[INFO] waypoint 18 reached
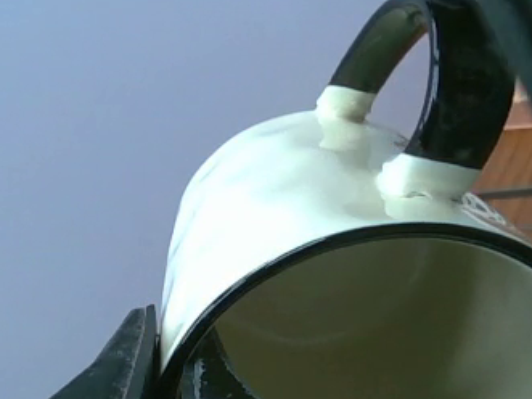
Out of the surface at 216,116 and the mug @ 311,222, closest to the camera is the mug @ 311,222.
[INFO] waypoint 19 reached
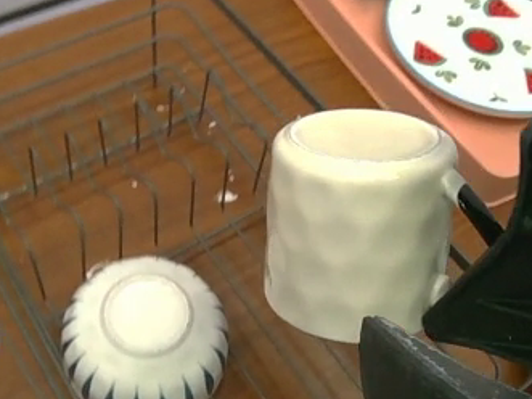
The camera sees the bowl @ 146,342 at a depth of 366 mm.
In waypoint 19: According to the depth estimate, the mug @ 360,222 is 264 mm from the camera.
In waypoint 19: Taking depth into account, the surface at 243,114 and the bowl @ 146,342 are 270 mm apart.
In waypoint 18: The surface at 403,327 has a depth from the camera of 170 mm.
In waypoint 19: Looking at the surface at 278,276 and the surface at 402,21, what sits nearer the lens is the surface at 278,276.
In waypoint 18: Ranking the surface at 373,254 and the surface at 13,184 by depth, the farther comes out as the surface at 13,184.
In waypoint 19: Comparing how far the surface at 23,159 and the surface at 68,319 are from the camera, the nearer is the surface at 68,319.
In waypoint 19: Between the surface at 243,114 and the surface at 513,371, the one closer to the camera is the surface at 513,371.
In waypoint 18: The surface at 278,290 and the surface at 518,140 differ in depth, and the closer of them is the surface at 278,290.
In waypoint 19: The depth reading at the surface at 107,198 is 507 mm.
